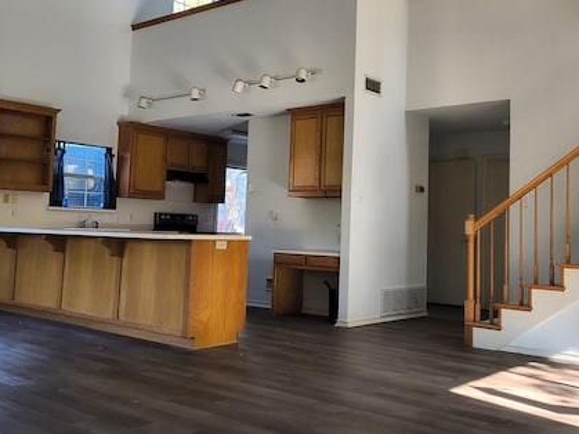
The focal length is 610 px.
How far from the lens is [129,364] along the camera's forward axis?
4418mm

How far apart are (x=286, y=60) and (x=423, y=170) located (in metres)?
2.12

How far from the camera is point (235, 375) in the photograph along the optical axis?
4.11 metres

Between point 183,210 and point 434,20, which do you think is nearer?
point 434,20

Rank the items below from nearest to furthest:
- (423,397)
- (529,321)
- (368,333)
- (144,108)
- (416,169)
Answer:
(423,397) → (529,321) → (368,333) → (416,169) → (144,108)

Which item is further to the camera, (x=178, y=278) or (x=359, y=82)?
(x=359, y=82)

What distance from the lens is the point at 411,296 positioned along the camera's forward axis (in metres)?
7.08

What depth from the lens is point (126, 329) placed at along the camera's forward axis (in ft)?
18.0

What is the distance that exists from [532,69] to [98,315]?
4.83 meters

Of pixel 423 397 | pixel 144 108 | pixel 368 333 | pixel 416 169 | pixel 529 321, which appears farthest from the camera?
pixel 144 108

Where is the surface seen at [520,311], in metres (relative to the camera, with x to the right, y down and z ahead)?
(1.88, 0.77, 4.88)

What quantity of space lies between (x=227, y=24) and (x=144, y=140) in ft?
6.92

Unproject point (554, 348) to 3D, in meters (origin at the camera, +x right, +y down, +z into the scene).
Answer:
(2.08, 1.03, 4.70)

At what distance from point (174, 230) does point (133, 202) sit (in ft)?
2.29

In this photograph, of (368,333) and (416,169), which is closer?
(368,333)

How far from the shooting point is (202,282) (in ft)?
16.2

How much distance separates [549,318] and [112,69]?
667 centimetres

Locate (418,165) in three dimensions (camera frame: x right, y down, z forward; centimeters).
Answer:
(156, -63, 725)

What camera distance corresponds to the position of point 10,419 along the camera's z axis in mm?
3149

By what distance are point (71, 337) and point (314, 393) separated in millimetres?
2603

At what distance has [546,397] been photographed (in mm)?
3614

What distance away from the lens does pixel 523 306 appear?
4.92 m

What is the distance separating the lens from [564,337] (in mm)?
4660
